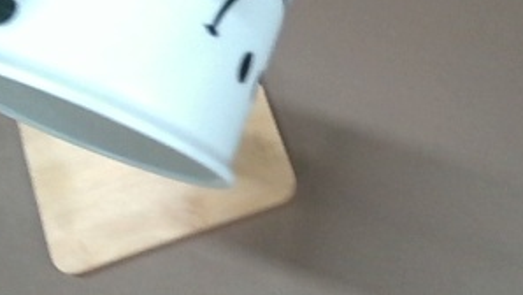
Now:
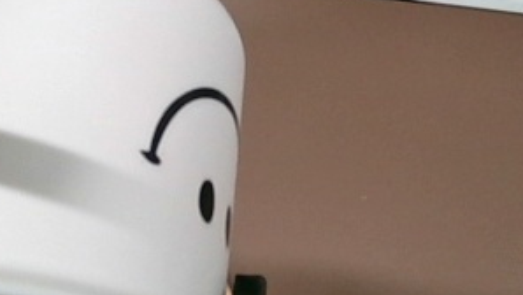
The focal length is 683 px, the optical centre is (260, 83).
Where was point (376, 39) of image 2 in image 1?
out of view
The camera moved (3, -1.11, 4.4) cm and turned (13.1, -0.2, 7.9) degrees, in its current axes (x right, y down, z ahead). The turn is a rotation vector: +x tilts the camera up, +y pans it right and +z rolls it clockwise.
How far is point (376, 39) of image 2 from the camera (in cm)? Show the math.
Same point in image 1: out of view, so can't triangulate
Depth ≈ 47.0 cm
